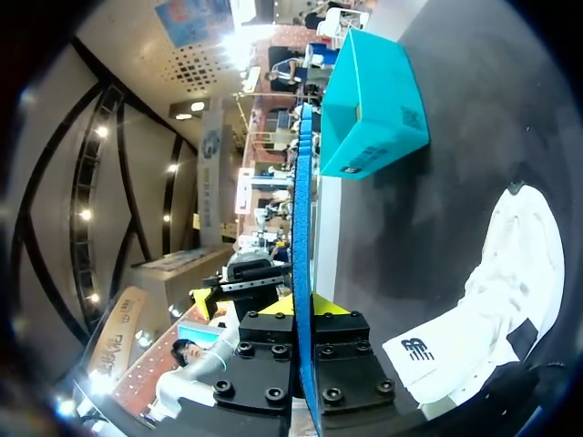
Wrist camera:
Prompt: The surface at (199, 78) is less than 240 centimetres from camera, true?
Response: no

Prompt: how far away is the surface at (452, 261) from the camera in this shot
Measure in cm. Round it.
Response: The distance between the lens and the surface at (452, 261) is 22 centimetres.

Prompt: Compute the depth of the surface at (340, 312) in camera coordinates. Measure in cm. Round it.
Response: Measured from the camera, the surface at (340, 312) is 9 centimetres away.

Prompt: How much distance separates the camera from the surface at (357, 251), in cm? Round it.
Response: The surface at (357, 251) has a depth from the camera of 62 centimetres.

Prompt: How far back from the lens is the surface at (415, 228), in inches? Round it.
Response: The surface at (415, 228) has a depth from the camera of 13 inches.

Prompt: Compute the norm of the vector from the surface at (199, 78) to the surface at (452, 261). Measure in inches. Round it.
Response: The actual distance between the surface at (199, 78) and the surface at (452, 261) is close to 276 inches.

